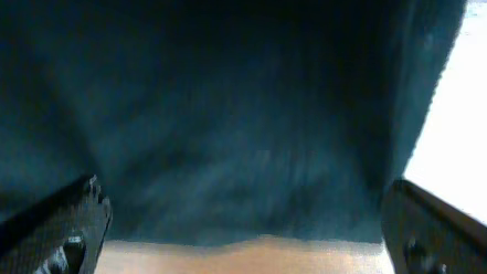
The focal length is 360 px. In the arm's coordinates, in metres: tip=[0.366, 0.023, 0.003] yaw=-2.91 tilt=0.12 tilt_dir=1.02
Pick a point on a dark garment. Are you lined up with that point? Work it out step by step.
Dark garment: pixel (189, 50)
Spot straight below the gripper: (248, 190)
Error right in the image ~ -0.014 m
Error up in the image ~ 0.046 m
Image right, in the arm's axes = (cos(yaw), sin(yaw)) = (cos(-2.91), sin(-2.91)) = (-0.973, -0.230)
Image up, in the arm's axes = (-sin(yaw), cos(yaw)) = (0.230, -0.973)
Move = error right * image right + error up * image up = -0.014 * (-0.973, -0.230) + 0.046 * (0.230, -0.973) = (0.024, -0.042) m
Goal = tip + move = (0.366, 0.023) + (0.024, -0.042) = (0.390, -0.019) m
Distance to move = sqrt(0.024**2 + (-0.042)**2) = 0.048 m
Lined up (within 0.02 m)? 0.048 >= 0.02, so no
